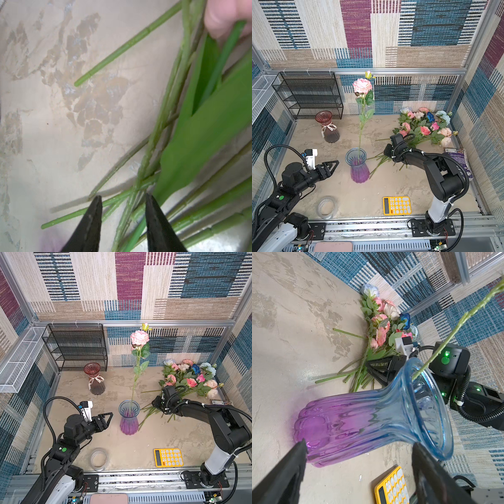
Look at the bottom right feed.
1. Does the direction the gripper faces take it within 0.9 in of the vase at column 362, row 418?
No
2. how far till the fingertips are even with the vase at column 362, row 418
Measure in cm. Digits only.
7.4
